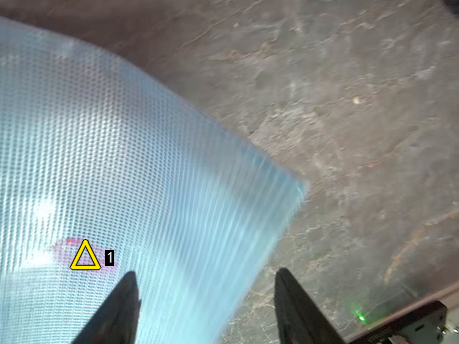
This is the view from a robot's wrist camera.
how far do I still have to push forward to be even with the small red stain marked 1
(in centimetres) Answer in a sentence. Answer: The approach-axis offset between the TCP and the small red stain marked 1 is 6.3 cm.
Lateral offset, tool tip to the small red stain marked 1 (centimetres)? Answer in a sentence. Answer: With respect to the gripper tips, the lateral displacement of the small red stain marked 1 is 8.9 cm left.
